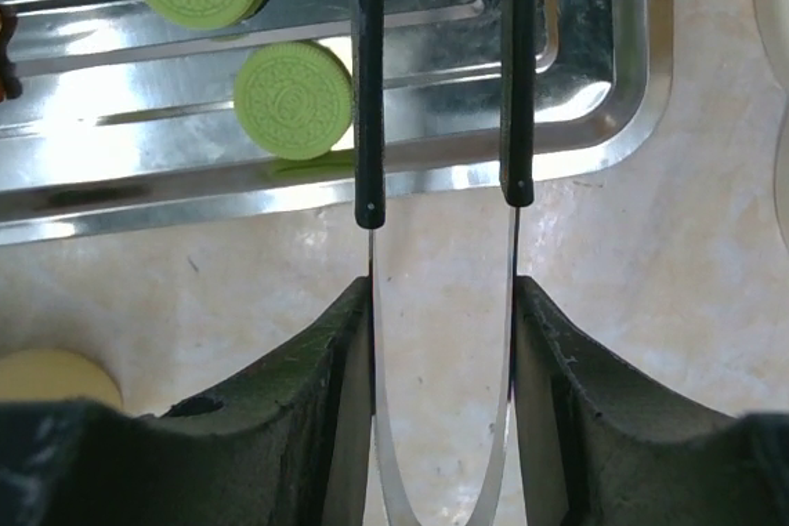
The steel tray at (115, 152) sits 164 mm from the gripper's fingertips.
